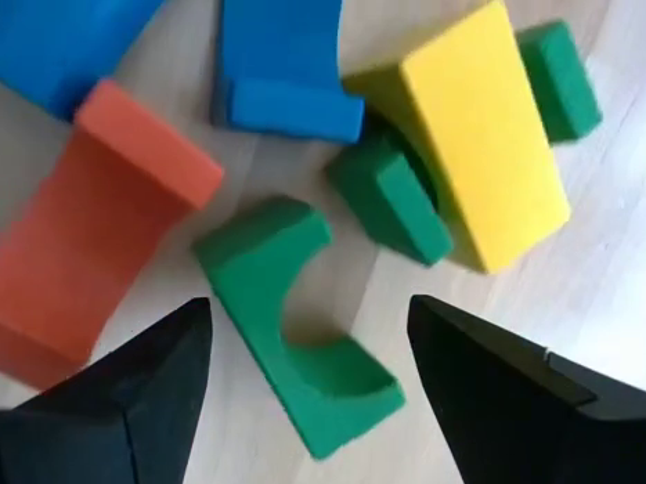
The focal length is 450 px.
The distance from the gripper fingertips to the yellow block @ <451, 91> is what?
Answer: 64 mm
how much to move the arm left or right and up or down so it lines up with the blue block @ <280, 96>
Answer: 7 mm left, 53 mm up
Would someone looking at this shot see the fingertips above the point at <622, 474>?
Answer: yes
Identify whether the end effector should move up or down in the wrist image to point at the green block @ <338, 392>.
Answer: down
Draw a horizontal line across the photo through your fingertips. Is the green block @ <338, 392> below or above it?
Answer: below
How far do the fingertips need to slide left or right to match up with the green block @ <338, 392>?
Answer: 9 mm right
